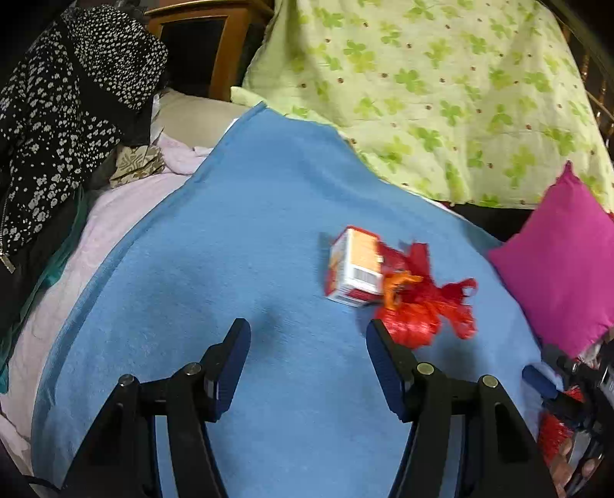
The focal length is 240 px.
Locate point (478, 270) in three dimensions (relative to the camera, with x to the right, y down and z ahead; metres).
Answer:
(0.376, 0.016, 0.418)

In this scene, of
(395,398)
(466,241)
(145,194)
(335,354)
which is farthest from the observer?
(466,241)

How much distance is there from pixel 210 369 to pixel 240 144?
0.440 meters

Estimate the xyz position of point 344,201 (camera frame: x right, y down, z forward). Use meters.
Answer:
(0.068, -0.113, 0.416)

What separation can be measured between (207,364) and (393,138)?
2.548 feet

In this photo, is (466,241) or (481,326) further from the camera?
(466,241)

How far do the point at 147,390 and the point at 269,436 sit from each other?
5.25 inches

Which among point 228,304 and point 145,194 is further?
point 145,194

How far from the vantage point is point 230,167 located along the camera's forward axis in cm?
38.6

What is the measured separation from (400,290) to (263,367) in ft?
0.531

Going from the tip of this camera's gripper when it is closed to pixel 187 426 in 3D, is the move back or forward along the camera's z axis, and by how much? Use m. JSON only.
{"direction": "back", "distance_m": 0.083}

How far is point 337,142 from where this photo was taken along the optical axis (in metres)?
0.481

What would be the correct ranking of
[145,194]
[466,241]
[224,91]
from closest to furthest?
1. [145,194]
2. [466,241]
3. [224,91]

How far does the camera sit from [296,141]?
43.4 centimetres

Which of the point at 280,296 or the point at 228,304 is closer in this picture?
the point at 228,304

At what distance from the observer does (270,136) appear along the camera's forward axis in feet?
1.396

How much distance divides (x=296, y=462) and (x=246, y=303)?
0.526ft

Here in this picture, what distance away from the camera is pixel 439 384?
6.4cm

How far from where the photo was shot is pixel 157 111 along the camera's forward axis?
1.286ft

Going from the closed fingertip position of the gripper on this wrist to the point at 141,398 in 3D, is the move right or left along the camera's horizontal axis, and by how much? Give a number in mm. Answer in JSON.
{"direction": "left", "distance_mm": 58}

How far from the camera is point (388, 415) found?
0.187 metres

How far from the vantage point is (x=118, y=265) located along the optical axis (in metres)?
0.207

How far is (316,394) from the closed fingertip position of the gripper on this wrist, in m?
0.102

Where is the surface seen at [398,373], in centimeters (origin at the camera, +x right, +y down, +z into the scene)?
(3.3, 3.9, 7.4)

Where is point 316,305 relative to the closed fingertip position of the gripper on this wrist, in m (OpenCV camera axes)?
(0.011, 0.012, 0.125)

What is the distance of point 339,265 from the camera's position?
0.855 ft

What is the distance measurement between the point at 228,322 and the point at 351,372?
0.130 meters
